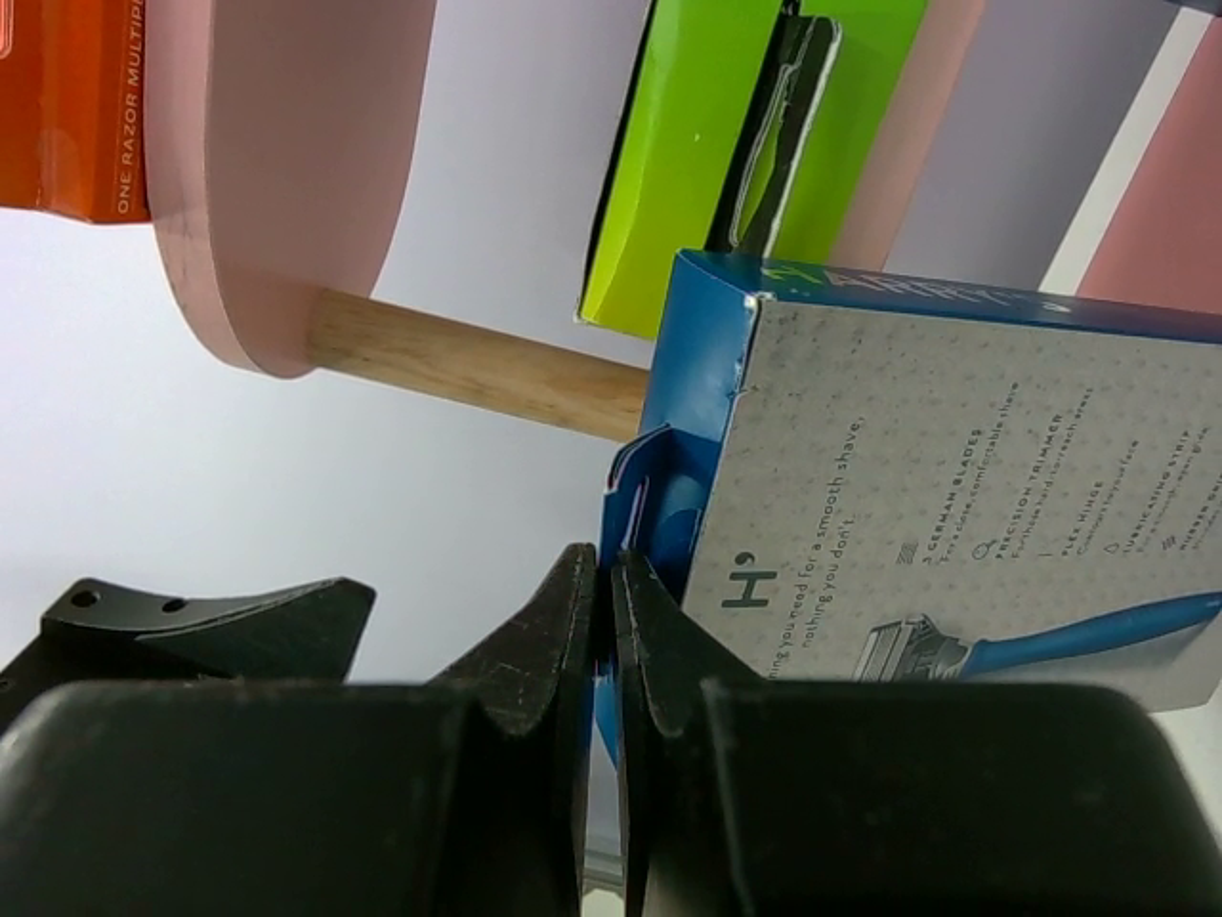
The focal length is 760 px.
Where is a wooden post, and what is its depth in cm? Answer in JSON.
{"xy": [367, 339], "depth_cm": 27.5}
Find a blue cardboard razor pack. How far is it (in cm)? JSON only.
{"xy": [884, 478], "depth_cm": 14.0}
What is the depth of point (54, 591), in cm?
63.7
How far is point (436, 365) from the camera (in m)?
0.276
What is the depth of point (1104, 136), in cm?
43.8
